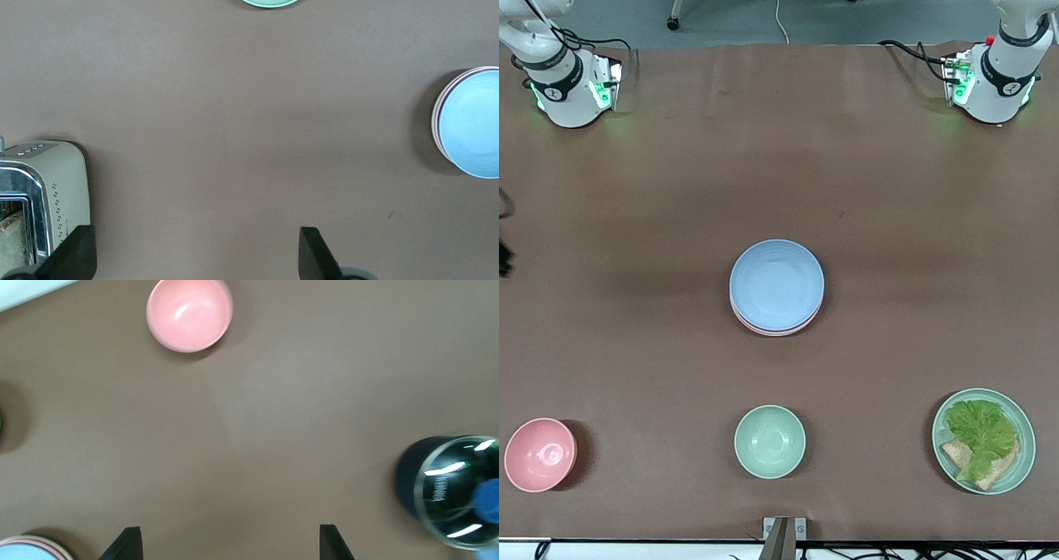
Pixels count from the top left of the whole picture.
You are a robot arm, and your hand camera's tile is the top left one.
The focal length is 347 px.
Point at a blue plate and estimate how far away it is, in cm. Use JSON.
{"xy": [476, 124], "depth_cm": 64.6}
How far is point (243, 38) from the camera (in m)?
0.64
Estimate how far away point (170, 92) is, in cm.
65.3
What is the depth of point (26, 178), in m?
0.49
